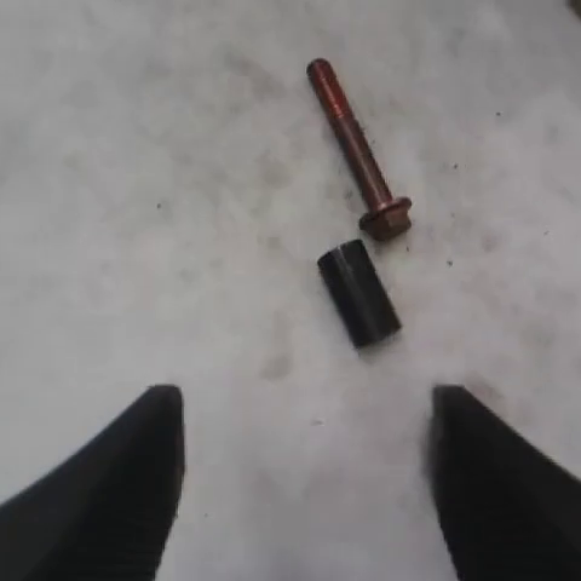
Let me know the length of the loose black sleeve at (358, 294). Roughly 38 millimeters.
How much is the width of the loose black sleeve at (358, 294)? Roughly 19 millimeters.
How much is the distance from the loose black sleeve at (358, 294) to the loose bolt at (357, 144)? Roughly 60 millimeters.
Quick one: depth of the loose bolt at (357, 144)? Roughly 230 millimeters.
